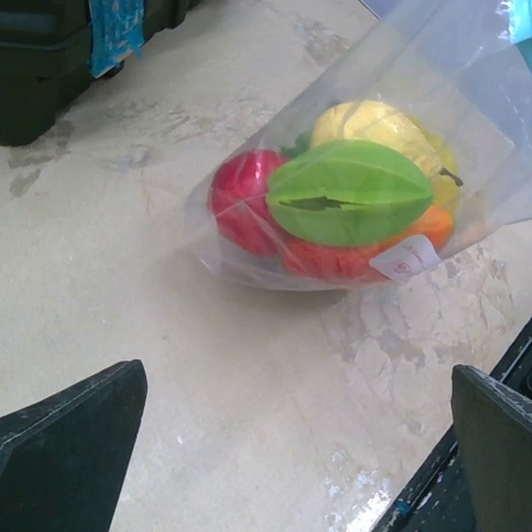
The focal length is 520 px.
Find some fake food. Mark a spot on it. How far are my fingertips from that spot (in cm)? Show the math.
Where the fingertips would meet: at (296, 373), depth ≈ 14.8 cm
Fake food: at (346, 196), depth ≈ 29.1 cm
Forward = object depth − fingertip depth = 29.1 − 14.8 = 14.3 cm
Right of the fingertips ≈ 2.1 cm
Down from the fingertips ≈ -7.6 cm
Straight-line distance = √(forward² + right² + down²) = √(14.3² + 2.1² + (-7.6)²) = 16.3 cm
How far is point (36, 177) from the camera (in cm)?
40.4
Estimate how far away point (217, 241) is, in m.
0.342
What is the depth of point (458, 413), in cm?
13.9
